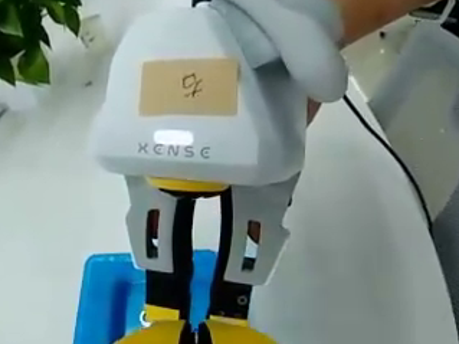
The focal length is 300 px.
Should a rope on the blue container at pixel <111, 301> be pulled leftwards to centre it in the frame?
No.
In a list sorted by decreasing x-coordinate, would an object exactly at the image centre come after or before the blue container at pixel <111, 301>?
Before.
